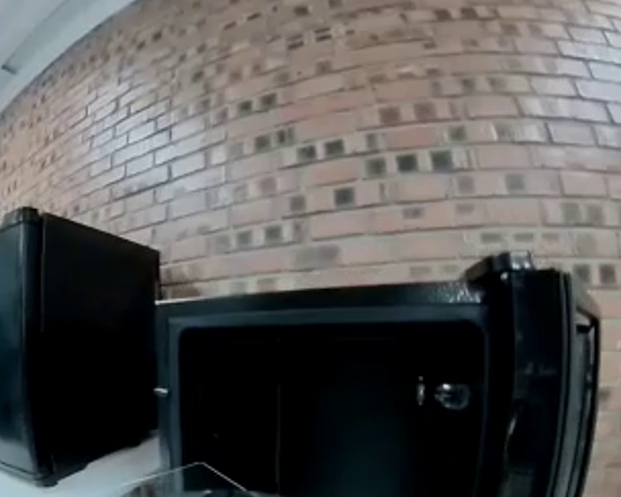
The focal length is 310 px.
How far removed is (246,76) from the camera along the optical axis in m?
0.834

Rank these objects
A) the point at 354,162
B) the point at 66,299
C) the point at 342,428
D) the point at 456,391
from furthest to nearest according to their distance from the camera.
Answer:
the point at 354,162
the point at 342,428
the point at 66,299
the point at 456,391

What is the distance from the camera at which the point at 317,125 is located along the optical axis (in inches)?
29.30

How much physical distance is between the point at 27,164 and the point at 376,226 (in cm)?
153.5

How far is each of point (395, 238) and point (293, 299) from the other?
1.339ft

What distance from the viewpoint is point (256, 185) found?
2.444ft

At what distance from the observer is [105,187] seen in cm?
89.8

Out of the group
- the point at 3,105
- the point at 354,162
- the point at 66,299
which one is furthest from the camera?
the point at 3,105

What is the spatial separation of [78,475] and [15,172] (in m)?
1.555

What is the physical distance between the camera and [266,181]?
74.2 cm

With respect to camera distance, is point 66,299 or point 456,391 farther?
point 66,299

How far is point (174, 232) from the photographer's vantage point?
0.778 metres

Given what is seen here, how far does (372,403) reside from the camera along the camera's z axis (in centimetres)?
51.7

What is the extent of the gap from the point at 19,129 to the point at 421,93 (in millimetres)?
1828

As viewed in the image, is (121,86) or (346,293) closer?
(346,293)

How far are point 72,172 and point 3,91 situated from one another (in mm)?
1495

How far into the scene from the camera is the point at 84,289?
468 millimetres

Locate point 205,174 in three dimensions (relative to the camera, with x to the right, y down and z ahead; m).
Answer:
(-0.262, -0.199, 0.791)

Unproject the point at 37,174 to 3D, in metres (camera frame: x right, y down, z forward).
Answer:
(-1.136, -0.410, 1.061)

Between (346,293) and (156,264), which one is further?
(156,264)

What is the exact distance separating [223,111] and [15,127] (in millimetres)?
1434

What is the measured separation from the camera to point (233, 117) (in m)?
0.811

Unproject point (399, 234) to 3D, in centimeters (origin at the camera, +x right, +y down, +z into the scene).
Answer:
(17.7, -3.2, 64.5)
